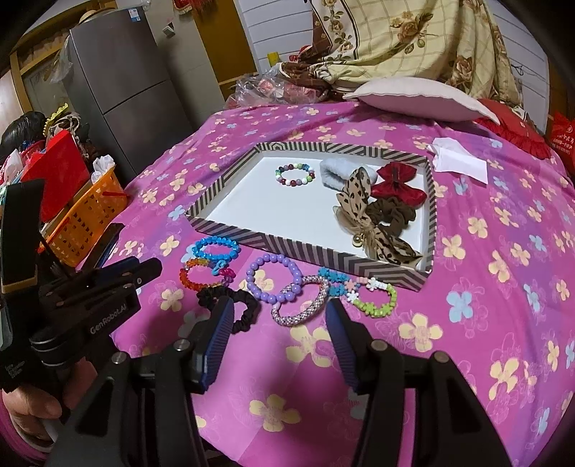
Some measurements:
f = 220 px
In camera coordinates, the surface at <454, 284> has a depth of 180 millimeters.
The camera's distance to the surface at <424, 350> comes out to 153 millimeters.
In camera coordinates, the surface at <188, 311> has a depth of 247 millimeters.
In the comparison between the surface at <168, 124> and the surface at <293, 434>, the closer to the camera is the surface at <293, 434>.
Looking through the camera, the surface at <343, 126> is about 479 millimeters away.
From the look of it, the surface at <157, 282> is 292 millimeters from the camera.
